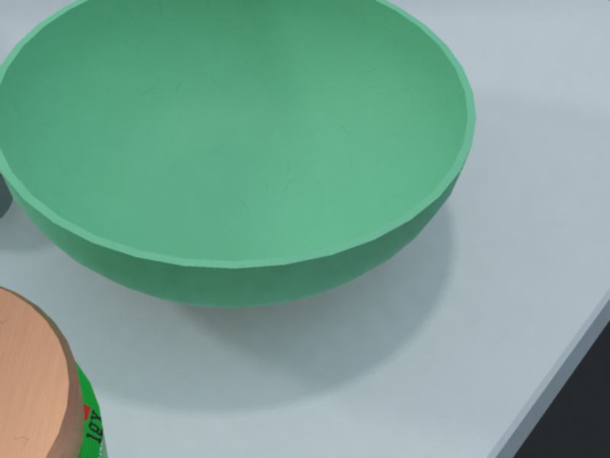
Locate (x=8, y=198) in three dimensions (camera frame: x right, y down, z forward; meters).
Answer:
(-0.117, -0.012, 0.410)

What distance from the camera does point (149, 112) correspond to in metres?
0.438

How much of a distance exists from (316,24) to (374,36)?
0.027 m

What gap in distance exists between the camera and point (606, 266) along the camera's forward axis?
401 mm

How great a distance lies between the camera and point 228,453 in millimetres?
335

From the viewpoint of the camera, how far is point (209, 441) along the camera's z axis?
1.107 feet

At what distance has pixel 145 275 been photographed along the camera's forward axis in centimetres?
32.3

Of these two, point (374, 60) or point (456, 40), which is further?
point (456, 40)

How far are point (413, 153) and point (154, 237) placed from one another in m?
0.107

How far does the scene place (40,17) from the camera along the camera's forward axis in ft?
1.667

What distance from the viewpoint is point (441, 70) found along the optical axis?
40.2 centimetres

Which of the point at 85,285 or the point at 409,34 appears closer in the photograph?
the point at 85,285

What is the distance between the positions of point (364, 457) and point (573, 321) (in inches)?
3.92

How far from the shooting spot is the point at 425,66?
0.413 m

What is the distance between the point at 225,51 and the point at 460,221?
12.7 cm

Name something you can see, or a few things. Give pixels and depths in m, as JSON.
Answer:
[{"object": "bowl", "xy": [232, 141], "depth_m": 0.439}]

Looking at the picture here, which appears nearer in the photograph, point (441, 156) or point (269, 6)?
point (441, 156)

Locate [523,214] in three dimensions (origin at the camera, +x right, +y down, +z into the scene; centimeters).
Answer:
(8.9, -0.6, 42.0)
